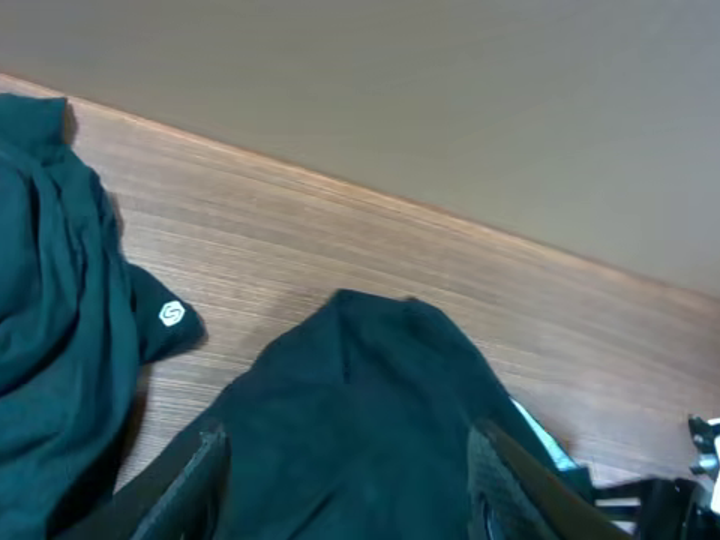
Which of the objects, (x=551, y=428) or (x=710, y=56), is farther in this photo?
(x=551, y=428)

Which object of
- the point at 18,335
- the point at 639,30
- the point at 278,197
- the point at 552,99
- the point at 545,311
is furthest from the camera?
the point at 545,311

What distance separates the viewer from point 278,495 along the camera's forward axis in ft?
1.080

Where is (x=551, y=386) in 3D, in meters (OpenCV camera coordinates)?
(0.188, 0.114, 0.480)

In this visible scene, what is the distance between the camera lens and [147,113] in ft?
1.535

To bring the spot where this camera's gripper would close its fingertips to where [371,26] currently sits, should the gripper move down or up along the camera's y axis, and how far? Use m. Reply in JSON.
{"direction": "up", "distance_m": 0.215}

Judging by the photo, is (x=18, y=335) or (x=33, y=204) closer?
(x=18, y=335)

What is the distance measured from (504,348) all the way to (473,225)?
143 millimetres

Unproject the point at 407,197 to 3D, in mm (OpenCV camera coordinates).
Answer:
(51, -78, 527)

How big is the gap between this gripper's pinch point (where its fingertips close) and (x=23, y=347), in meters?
0.276

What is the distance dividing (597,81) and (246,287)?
12.94 inches

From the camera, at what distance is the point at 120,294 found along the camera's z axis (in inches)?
14.04

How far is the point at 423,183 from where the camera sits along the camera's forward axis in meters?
0.505

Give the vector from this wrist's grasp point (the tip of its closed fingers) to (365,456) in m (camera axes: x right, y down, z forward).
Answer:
(0.006, 0.104, 0.263)

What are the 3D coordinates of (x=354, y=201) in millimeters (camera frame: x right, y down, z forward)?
(-6, -71, 508)

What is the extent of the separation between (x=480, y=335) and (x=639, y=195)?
208 millimetres

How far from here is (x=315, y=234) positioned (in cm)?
47.4

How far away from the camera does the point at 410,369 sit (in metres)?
0.397

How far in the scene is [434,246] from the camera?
1.686 ft

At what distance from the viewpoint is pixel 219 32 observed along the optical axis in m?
0.381

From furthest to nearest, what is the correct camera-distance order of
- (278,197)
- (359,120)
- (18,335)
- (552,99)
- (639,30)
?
(278,197) → (359,120) → (552,99) → (639,30) → (18,335)

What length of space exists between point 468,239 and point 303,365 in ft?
0.815

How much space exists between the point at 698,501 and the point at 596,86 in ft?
0.998

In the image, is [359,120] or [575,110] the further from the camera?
[359,120]

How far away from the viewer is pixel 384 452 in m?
0.364

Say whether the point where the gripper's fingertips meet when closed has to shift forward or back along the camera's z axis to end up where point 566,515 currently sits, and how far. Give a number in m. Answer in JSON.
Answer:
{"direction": "back", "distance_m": 0.034}

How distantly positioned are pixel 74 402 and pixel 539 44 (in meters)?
0.397
